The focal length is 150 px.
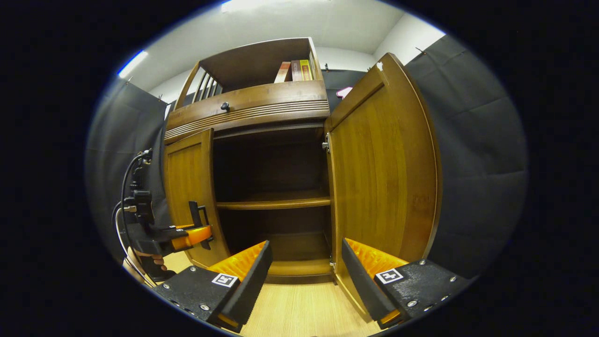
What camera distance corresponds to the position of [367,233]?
19.1 centimetres

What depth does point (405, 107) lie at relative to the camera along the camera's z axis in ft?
0.314

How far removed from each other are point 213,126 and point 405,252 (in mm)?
489

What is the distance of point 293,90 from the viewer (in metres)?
0.355

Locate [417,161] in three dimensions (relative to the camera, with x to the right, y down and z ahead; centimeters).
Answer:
(9.6, -1.0, 9.6)

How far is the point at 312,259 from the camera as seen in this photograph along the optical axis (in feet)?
1.584

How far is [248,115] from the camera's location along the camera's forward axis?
349mm

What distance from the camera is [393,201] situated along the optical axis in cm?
13.4

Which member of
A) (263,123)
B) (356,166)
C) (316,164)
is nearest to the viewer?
(356,166)

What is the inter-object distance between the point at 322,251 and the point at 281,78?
849 mm

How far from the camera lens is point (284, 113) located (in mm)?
347

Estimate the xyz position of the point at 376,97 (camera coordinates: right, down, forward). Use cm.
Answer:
(8.7, -9.8, 13.5)

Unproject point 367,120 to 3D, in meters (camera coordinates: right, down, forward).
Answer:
(0.087, -0.077, 0.172)

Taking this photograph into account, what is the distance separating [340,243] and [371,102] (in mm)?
348

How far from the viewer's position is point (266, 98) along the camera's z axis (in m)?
0.354

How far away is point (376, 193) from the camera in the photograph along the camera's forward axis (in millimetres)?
170

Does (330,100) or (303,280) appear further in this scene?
(330,100)

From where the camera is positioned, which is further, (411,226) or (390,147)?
(390,147)

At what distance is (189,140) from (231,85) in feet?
2.349

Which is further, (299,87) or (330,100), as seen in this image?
(330,100)

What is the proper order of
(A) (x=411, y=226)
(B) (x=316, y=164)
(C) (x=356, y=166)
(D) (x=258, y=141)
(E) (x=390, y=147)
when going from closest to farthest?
(A) (x=411, y=226), (E) (x=390, y=147), (C) (x=356, y=166), (D) (x=258, y=141), (B) (x=316, y=164)

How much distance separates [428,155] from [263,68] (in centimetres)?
94.2

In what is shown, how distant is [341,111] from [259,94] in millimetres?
252
